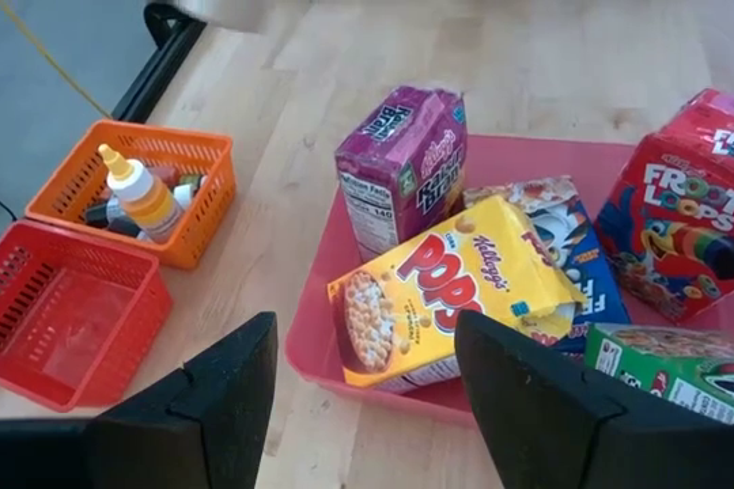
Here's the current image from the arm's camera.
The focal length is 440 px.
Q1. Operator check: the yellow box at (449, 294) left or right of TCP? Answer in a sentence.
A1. Measured against the claw, the yellow box at (449, 294) lies right.

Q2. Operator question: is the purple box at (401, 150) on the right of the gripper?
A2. yes

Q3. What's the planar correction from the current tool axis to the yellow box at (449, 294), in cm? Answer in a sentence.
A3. The in-plane displacement from the gripper axis to the yellow box at (449, 294) amounts to 5.6 centimetres to the right and 4.7 centimetres down.

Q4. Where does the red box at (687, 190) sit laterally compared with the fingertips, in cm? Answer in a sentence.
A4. The lateral offset of the red box at (687, 190) from the gripper fingertips is 16.5 centimetres to the right.

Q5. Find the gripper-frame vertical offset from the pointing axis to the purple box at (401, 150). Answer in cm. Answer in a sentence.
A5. The up/down offset of the purple box at (401, 150) from the tool axis, in gripper coordinates, is 2.6 centimetres up.

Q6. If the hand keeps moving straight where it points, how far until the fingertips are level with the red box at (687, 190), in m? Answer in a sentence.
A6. Depth-wise, along the approach, the red box at (687, 190) lies in front of the fingers by 0.111 metres.

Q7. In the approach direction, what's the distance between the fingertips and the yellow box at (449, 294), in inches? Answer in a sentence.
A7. The axial distance from the jaws to the yellow box at (449, 294) is 4.5 inches.

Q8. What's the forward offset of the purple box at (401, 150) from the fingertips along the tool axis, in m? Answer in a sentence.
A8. For the fingertips to be even with the purple box at (401, 150), the arm must advance 0.136 metres.

